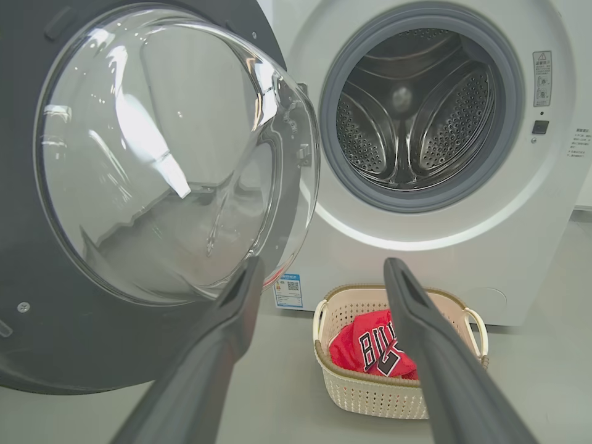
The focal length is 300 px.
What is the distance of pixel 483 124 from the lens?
449 mm

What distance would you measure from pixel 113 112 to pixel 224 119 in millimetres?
90

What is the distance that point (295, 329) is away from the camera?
0.682 m

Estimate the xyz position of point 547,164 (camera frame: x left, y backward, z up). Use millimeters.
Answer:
(-385, -427, 88)

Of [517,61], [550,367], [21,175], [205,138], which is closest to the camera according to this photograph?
[21,175]

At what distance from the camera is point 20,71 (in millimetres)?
178

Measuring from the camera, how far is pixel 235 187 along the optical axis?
308 millimetres

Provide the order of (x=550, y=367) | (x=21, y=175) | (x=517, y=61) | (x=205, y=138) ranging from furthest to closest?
(x=550, y=367) > (x=517, y=61) > (x=205, y=138) > (x=21, y=175)

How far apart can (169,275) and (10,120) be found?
0.154m

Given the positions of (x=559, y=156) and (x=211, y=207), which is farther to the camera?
(x=559, y=156)

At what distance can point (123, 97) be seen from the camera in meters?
0.221

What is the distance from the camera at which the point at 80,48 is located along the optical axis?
0.200m

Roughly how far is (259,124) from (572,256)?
1013mm

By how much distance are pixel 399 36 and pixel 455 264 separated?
40.4cm

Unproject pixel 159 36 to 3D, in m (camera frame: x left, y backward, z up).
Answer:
(0.099, -0.229, 0.135)

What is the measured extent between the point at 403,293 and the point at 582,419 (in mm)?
650

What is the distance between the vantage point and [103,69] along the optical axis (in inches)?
8.30

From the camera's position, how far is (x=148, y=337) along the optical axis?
29.3 centimetres

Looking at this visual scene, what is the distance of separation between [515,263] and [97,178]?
61.6cm

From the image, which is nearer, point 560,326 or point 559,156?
point 559,156

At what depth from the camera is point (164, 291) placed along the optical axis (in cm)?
29.1

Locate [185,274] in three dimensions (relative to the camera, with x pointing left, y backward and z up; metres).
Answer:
(0.098, -0.290, -0.048)
